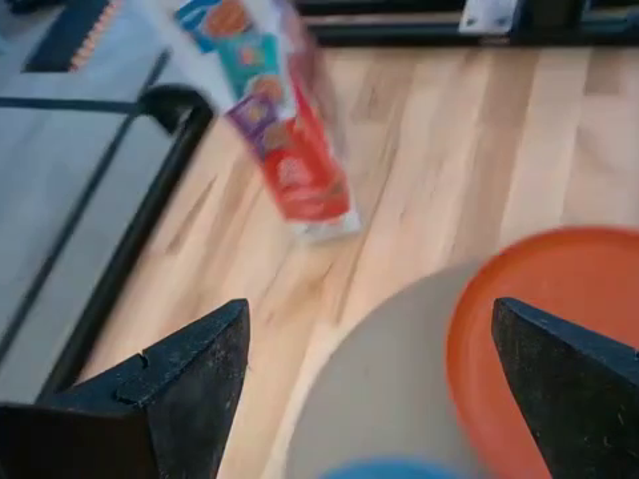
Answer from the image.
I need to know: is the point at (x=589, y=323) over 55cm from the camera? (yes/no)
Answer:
No
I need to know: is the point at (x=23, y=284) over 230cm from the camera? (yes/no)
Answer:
No
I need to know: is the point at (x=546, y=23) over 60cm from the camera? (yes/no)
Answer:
No
